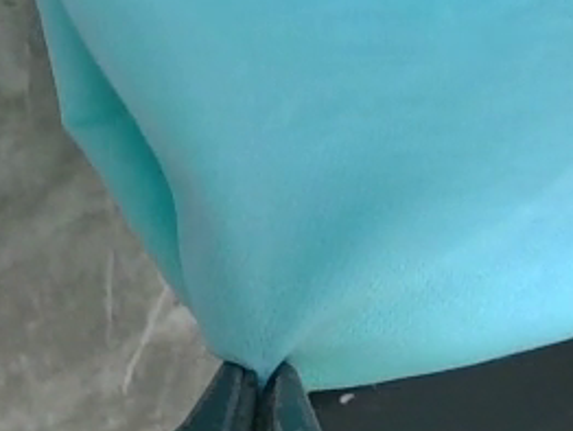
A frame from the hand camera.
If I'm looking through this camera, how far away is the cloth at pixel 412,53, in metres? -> 0.215
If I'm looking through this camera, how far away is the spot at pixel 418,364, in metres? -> 0.164
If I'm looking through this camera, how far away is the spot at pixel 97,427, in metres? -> 0.273
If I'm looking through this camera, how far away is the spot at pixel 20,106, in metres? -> 0.231
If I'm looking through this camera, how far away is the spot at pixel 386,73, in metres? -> 0.206
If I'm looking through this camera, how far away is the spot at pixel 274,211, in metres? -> 0.163
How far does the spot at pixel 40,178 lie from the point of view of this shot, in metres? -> 0.240
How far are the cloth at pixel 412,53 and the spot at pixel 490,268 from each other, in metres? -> 0.068
